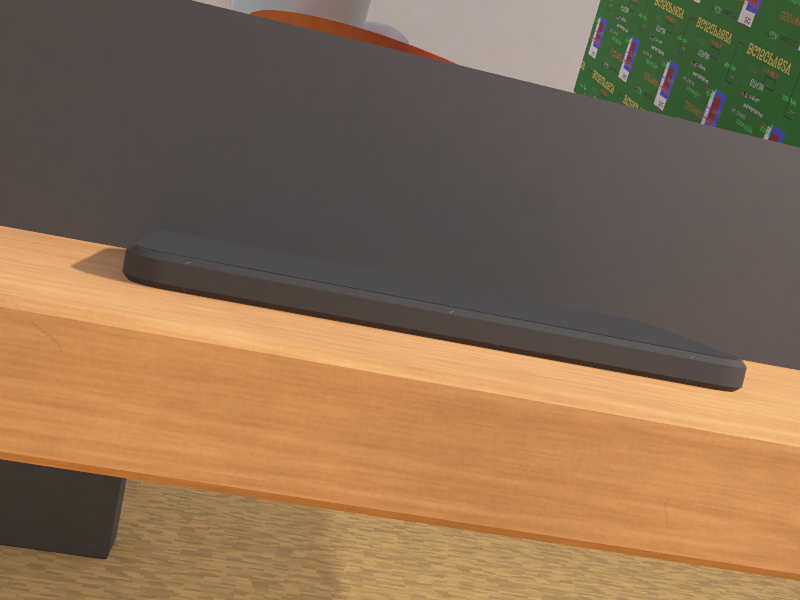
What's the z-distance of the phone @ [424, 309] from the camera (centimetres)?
22.6 cm

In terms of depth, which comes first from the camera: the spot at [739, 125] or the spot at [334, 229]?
the spot at [334, 229]

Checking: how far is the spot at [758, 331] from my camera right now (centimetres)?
34.1 cm

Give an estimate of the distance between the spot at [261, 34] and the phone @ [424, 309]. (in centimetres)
11.5 cm

